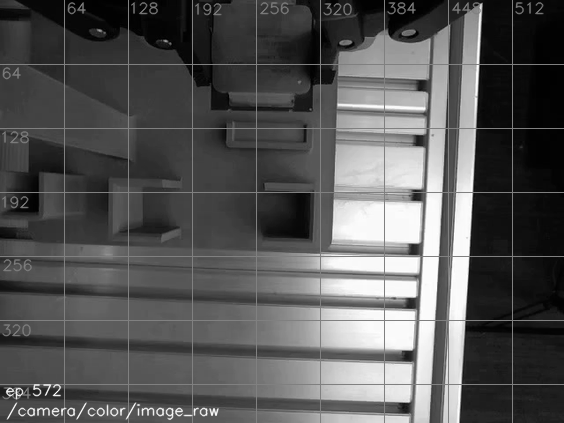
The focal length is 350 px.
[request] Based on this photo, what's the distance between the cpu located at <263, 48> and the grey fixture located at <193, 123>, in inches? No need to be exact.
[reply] 4 inches
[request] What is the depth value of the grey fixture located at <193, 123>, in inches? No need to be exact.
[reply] 10 inches
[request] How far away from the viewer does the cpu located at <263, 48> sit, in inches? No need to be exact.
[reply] 6 inches
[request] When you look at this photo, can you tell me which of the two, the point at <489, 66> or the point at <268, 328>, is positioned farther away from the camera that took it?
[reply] The point at <489, 66>
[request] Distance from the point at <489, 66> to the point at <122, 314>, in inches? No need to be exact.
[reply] 49 inches
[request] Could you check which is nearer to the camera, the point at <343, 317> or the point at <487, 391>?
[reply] The point at <343, 317>
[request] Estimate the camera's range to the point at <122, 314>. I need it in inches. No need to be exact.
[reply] 10 inches
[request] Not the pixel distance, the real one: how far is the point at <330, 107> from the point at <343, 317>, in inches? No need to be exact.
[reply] 6 inches
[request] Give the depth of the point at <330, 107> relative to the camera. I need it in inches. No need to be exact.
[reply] 10 inches
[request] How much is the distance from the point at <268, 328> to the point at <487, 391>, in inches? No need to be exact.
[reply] 49 inches
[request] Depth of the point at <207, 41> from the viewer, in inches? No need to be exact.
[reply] 6 inches
